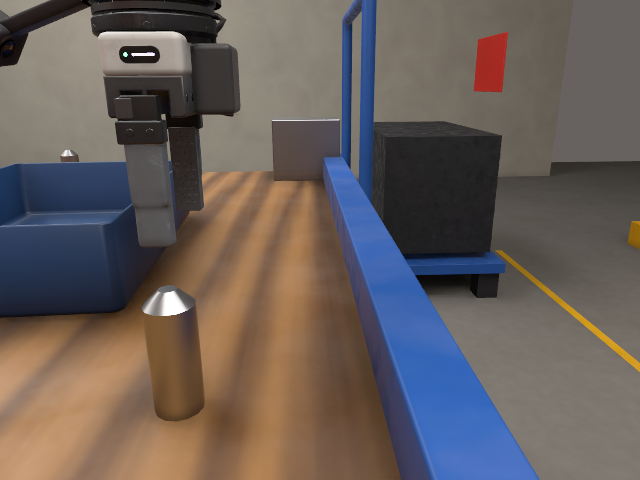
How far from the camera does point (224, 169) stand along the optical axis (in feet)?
17.394

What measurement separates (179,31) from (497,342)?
195.4 centimetres

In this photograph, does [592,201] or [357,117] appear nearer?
[592,201]

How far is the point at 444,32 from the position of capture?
16.316ft

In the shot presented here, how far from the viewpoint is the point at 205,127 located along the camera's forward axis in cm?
516.0

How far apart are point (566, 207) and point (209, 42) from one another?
14.343 feet

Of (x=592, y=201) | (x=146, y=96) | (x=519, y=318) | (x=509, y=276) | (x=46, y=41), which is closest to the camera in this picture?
(x=146, y=96)

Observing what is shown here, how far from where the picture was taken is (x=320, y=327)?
290 millimetres

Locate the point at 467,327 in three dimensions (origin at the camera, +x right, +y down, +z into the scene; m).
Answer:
(0.628, 0.373, 2.078)

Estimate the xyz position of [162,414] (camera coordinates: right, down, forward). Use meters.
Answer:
(-0.068, 0.075, 0.210)

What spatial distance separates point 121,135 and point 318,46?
5.109m

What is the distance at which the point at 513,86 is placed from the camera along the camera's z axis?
516.2cm

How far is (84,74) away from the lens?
495.4cm

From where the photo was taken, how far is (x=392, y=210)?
2.253 m

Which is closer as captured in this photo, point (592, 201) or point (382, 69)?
point (592, 201)

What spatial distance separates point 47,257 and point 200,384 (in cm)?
14.6

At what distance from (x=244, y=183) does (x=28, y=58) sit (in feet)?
17.447

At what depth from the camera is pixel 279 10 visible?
15.908 ft

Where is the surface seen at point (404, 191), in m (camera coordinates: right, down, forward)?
(0.386, -0.222, 2.228)

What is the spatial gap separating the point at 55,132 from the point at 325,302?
5.658 meters

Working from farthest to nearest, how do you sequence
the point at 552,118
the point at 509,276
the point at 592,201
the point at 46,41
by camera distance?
the point at 552,118
the point at 46,41
the point at 592,201
the point at 509,276

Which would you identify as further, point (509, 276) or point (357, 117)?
point (357, 117)

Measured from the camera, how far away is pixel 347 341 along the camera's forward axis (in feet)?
0.899
